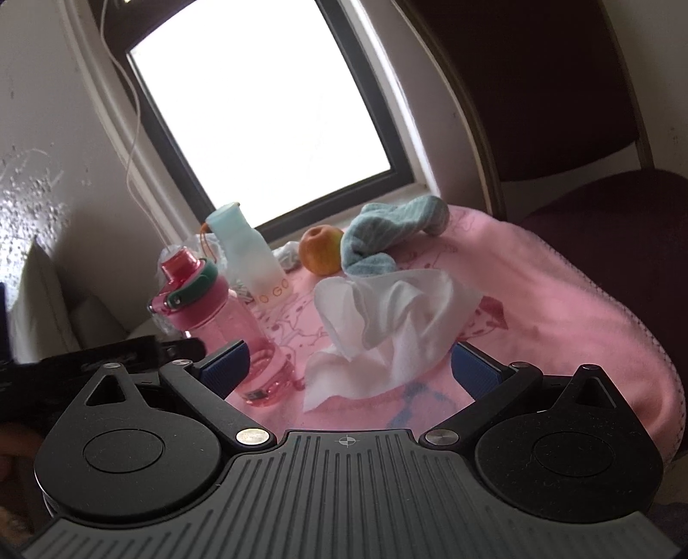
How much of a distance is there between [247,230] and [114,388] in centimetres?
37.2

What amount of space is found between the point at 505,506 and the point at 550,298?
0.904ft

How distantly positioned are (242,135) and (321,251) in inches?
14.02

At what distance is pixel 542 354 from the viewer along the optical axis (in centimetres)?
22.6

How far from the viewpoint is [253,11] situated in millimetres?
445

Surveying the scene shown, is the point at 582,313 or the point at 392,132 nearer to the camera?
the point at 582,313

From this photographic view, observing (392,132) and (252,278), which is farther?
(392,132)

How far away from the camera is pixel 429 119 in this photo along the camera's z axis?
0.447m

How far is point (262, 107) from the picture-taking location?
0.568 metres

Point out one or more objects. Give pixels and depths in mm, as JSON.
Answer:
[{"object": "apple", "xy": [323, 252], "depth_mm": 444}, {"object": "teal cloth", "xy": [387, 237], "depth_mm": 402}, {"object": "crumpled white tissue", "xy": [387, 331], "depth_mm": 287}]

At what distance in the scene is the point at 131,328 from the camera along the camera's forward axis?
2.157 feet

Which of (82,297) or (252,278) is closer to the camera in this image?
(252,278)

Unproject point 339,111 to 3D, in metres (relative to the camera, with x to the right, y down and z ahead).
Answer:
(-0.023, -0.328, 0.576)

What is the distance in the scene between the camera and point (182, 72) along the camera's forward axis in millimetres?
508

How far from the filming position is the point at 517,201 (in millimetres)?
391

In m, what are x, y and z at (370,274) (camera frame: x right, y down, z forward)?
(0.021, -0.003, 0.358)

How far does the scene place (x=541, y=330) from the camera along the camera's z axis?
0.244 metres

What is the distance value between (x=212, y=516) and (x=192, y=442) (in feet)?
0.065
